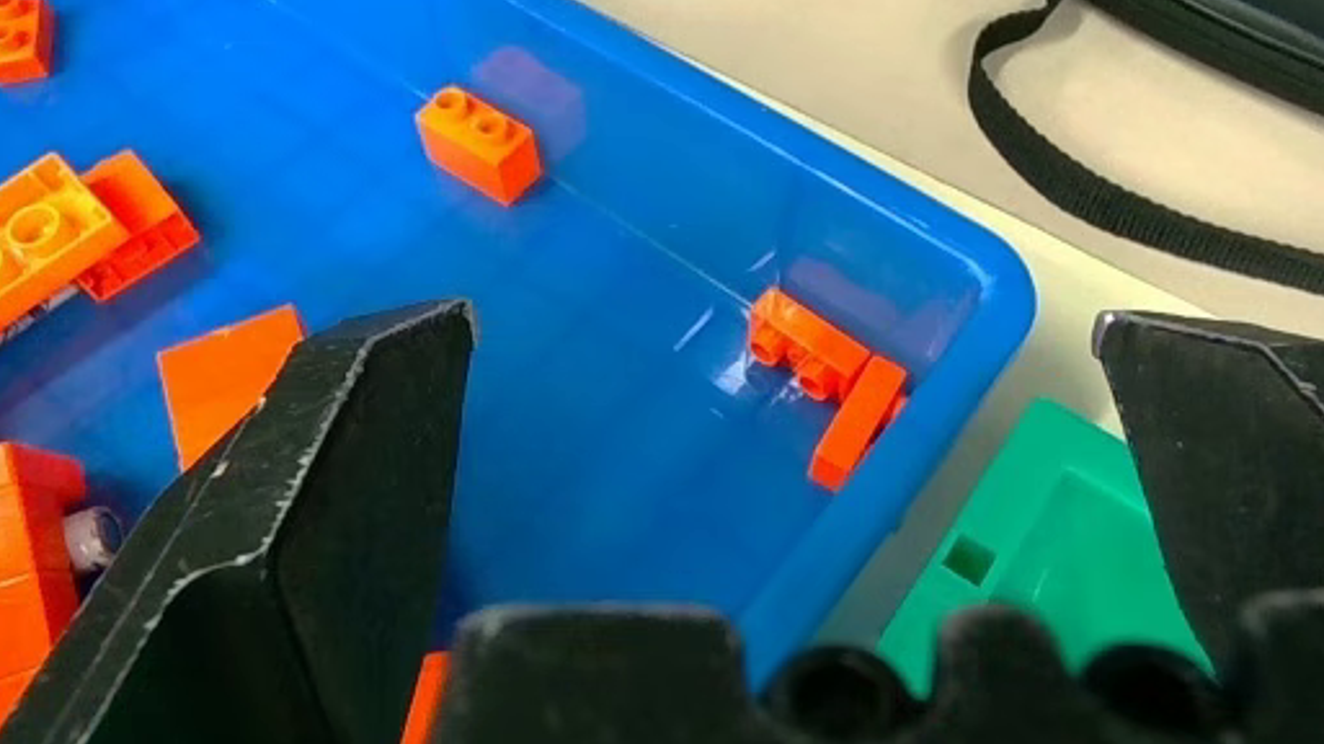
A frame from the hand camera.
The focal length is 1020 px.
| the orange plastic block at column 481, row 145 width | 2 centimeters. |
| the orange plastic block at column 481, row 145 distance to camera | 25 centimeters. |
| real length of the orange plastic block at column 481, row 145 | 3 centimeters. |
